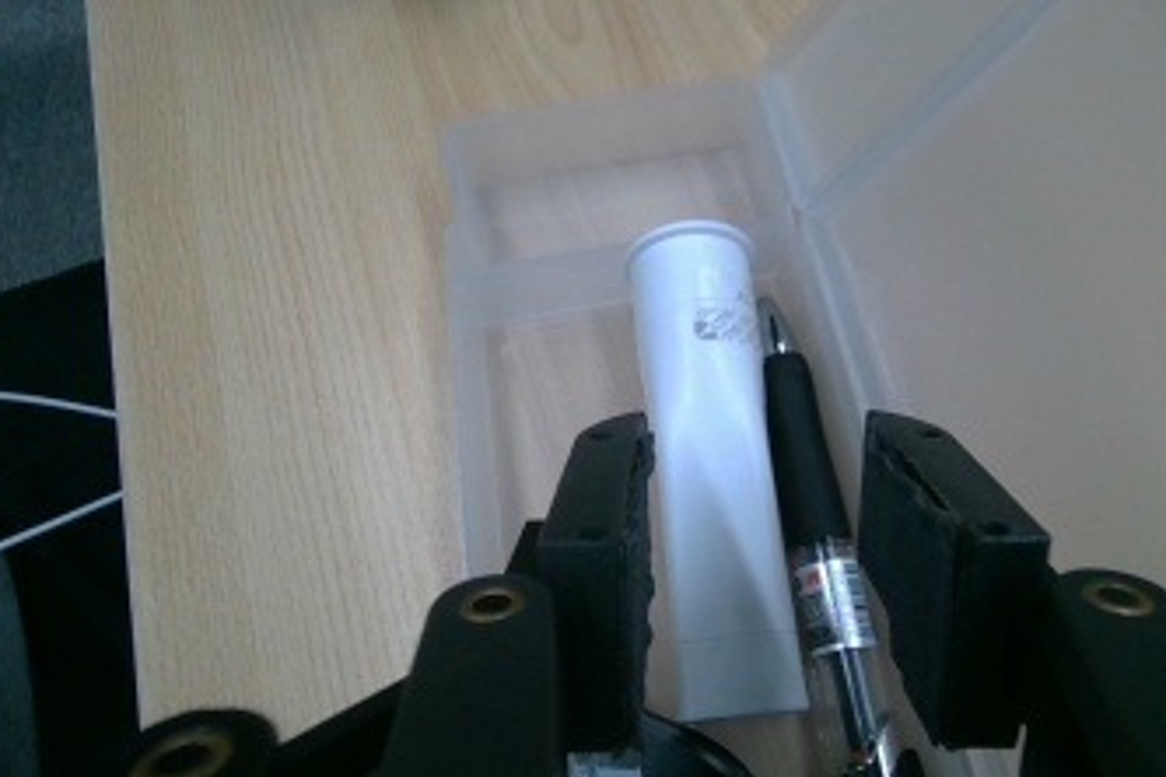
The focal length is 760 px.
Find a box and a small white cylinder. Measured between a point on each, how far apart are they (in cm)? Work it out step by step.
Box: at (1083, 271), depth: about 17.0 cm
Small white cylinder: at (737, 652), depth: about 12.4 cm
Difference across the image: about 10.8 cm
Depth difference = 17.0 - 12.4 = 4.6 cm
Distance = sqrt(difference across the image^2 + depth difference^2) = sqrt(10.8^2 + 4.6^2) = 11.7 cm
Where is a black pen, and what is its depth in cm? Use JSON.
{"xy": [821, 547], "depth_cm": 13.4}
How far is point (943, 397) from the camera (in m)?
0.16
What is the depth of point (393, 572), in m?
0.14
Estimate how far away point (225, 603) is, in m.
0.14
